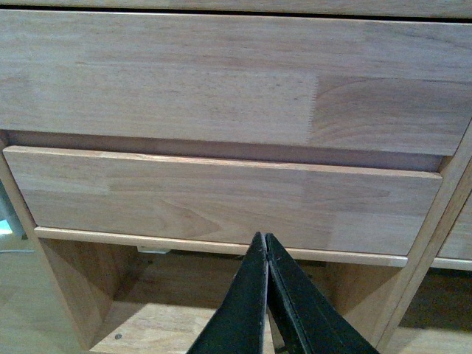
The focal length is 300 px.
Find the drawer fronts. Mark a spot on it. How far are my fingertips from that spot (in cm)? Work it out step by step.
Where the fingertips would meet: at (261, 243), depth ≈ 10.2 cm
Drawer fronts: at (222, 200), depth ≈ 38.6 cm
Ahead = object depth - fingertip depth = 38.6 - 10.2 = 28.4 cm
Right of the fingertips ≈ -2.6 cm
Down from the fingertips ≈ 0.4 cm
Total distance = √(ahead² + right² + down²) = √(28.4² + (-2.6)² + 0.4²) = 28.5 cm
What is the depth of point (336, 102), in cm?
30.4
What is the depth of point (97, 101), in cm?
32.7
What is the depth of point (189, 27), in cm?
27.7
